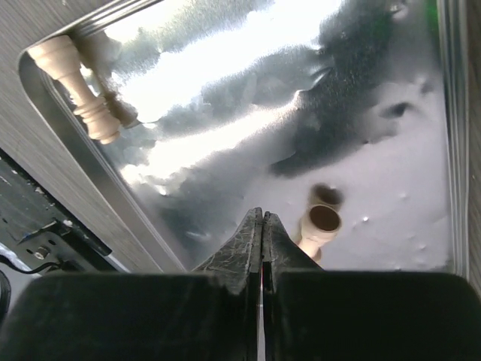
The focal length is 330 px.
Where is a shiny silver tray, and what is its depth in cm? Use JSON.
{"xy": [285, 99], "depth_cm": 13.4}
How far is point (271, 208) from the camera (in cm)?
17.5
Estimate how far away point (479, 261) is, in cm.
16.2
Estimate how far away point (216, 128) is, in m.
0.15
